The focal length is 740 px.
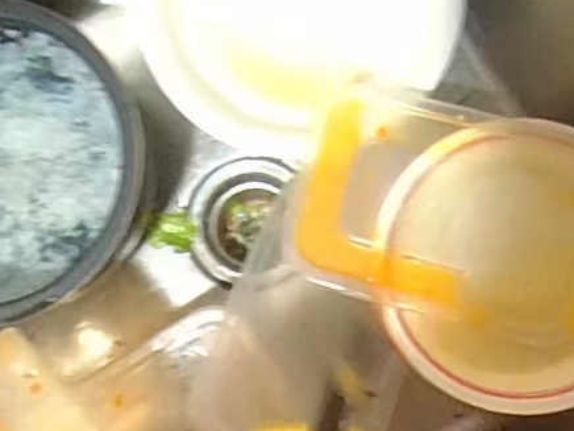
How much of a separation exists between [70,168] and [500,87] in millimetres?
365

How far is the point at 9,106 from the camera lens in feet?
2.046

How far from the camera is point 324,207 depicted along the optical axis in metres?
0.510

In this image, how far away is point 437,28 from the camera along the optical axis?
1.913 feet

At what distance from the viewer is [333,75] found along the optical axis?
2.017ft

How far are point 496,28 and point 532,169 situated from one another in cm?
16.3

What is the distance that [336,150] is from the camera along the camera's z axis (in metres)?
0.515

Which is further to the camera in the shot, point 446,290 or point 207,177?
point 207,177

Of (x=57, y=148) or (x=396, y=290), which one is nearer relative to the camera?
(x=396, y=290)

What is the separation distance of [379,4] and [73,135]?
0.274 metres

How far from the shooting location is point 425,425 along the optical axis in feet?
1.979

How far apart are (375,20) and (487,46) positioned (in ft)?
0.317

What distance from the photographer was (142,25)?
0.589 meters

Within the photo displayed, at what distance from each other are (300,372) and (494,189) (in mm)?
208

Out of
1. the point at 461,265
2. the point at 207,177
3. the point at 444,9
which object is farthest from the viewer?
the point at 207,177

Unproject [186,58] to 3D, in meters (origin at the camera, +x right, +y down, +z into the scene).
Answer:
(-0.080, -0.125, 0.595)

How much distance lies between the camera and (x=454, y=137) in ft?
1.643

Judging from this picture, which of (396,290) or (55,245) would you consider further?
(55,245)

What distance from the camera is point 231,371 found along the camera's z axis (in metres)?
0.522

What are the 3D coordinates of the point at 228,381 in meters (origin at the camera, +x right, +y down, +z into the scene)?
(-0.041, 0.117, 0.520)

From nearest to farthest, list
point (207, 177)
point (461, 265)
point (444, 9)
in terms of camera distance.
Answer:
1. point (461, 265)
2. point (444, 9)
3. point (207, 177)

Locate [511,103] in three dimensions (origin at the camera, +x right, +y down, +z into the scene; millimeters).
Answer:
(188, -94, 610)

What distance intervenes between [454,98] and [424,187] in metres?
0.154
